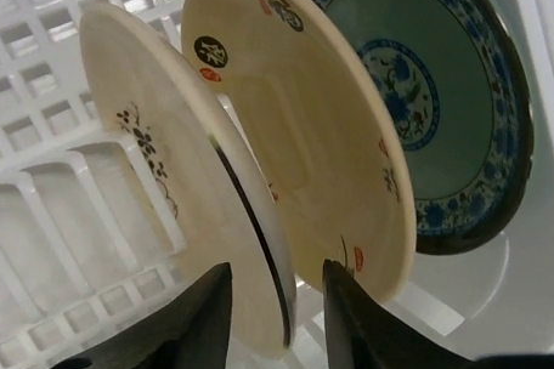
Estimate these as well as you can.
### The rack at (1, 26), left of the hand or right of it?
left

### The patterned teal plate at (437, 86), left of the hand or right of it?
right

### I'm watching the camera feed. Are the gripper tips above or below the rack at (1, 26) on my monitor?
below

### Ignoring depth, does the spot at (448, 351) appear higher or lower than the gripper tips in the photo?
lower

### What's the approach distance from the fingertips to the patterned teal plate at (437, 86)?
around 0.085 m

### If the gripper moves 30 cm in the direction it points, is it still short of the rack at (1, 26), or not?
nope

